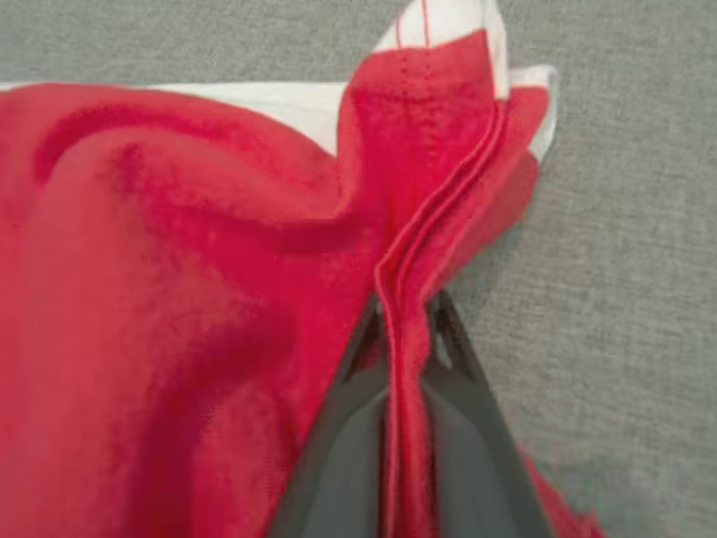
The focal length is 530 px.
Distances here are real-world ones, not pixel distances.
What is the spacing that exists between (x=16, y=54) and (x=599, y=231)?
0.19m

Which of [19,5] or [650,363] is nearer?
[650,363]

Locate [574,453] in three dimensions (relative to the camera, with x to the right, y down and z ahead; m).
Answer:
(0.040, 0.034, 0.096)

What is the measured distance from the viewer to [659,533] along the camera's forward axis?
0.09 m

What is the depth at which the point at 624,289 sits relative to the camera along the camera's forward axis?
105 mm

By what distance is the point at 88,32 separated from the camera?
6.72 inches

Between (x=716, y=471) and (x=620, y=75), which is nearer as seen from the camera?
(x=716, y=471)

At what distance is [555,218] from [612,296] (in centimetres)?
2.1

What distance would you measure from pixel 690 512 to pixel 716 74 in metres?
0.10

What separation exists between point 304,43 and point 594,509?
0.14 meters

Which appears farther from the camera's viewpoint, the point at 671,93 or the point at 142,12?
the point at 142,12

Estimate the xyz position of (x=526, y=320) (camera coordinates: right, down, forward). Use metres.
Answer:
(0.035, 0.011, 0.107)

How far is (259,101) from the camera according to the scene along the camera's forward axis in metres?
0.14

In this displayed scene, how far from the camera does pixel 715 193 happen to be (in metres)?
0.11

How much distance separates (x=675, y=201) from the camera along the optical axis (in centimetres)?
11.0

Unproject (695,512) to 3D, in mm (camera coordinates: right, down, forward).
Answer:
(59, 43, 89)

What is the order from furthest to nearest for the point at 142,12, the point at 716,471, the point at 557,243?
the point at 142,12
the point at 557,243
the point at 716,471

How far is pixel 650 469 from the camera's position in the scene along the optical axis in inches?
3.64

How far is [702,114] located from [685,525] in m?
0.09

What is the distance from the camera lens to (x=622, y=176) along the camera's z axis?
11.5 cm

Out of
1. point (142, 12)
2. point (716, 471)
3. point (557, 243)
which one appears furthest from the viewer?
point (142, 12)

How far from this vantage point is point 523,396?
0.10m

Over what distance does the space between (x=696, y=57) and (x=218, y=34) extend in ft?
0.43
